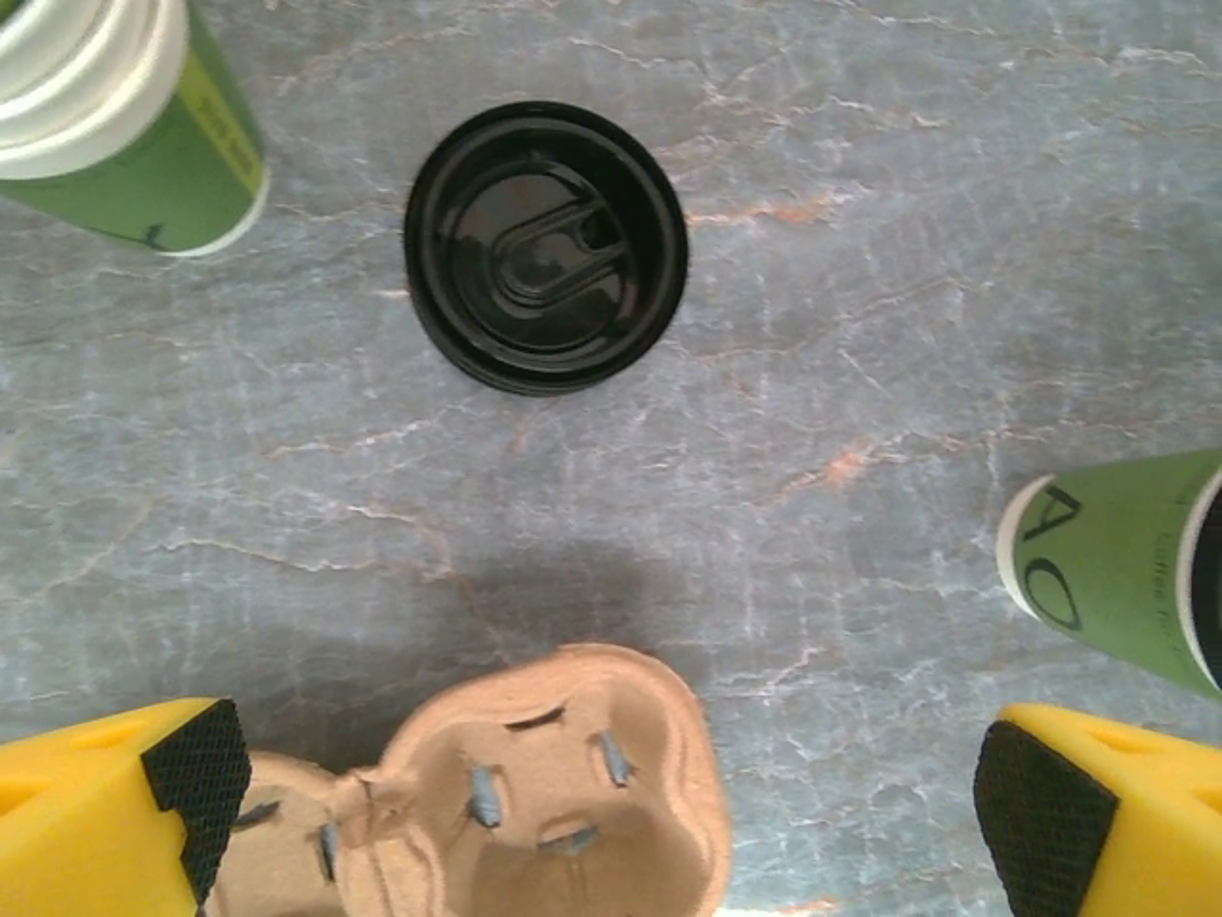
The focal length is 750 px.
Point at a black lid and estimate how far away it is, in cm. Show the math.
Position in the image: (545, 237)
Edge pixels: (546, 104), (546, 394)
Size in pixels = 394 - 104 = 290 px
Actual size ~ 9.1 cm
Distance from the camera = focal length * actual size / size in pixels = 750 * 9.1 / 290 = 23.5 cm
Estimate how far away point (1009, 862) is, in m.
0.09
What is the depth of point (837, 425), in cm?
29.0
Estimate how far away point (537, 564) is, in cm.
27.7
